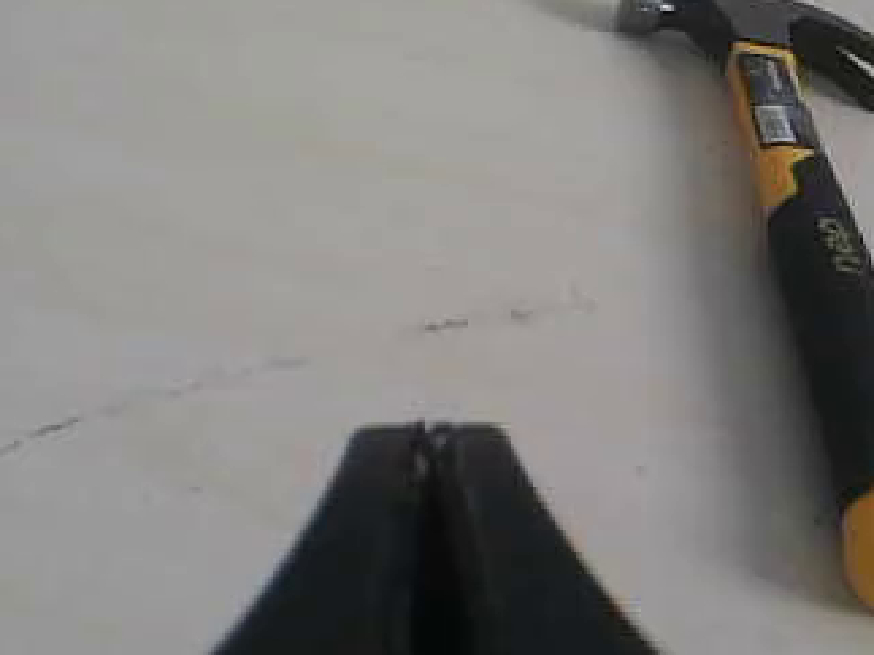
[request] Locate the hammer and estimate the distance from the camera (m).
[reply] (810, 253), 0.404 m
